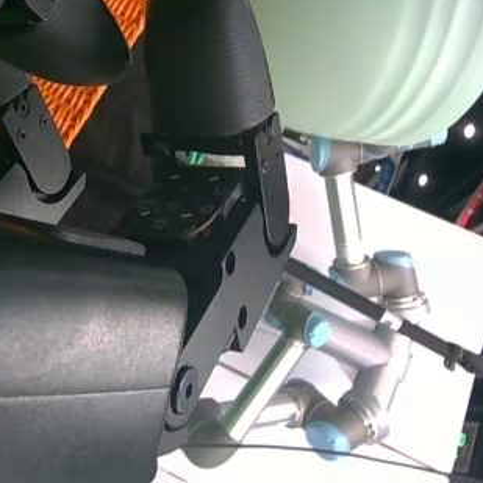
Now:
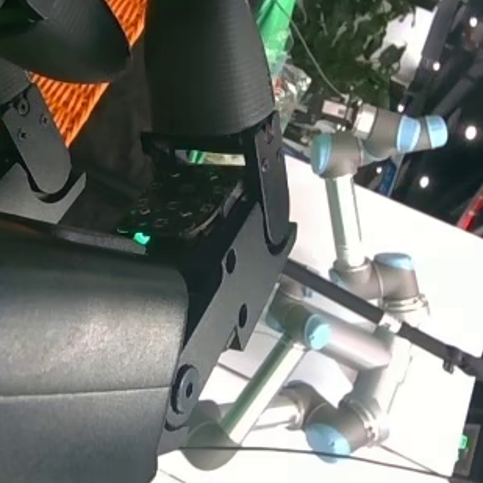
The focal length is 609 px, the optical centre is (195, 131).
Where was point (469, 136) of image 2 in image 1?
[468, 135]
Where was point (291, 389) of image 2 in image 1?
[291, 388]
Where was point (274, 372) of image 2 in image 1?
[274, 370]
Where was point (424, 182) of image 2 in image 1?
[423, 180]
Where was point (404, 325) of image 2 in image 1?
[404, 323]
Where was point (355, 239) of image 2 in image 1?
[355, 237]
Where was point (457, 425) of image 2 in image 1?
[456, 423]
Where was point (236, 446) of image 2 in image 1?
[237, 444]
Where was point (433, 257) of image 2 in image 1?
[433, 254]
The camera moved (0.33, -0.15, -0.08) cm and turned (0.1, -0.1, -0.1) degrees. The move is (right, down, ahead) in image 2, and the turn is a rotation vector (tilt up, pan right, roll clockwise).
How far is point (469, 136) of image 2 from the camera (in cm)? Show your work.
Match in image 1: (468, 135)
Lens distortion: small
Without the rotation = (468, 135) rotated by (-0.1, 0.1, 0.1) degrees = (469, 137)
Parallax in y = 137 − 136 = 1 px, too small to triangulate
Estimated depth ≈ 600.8 cm
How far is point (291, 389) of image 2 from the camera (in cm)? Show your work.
Match in image 1: (291, 388)
Lens distortion: small
Without the rotation = (291, 388) rotated by (-0.1, 0.1, 0.1) degrees = (292, 389)
Parallax in x = 292 − 291 = 1 px, too small to triangulate
Estimated depth ≈ 172.3 cm
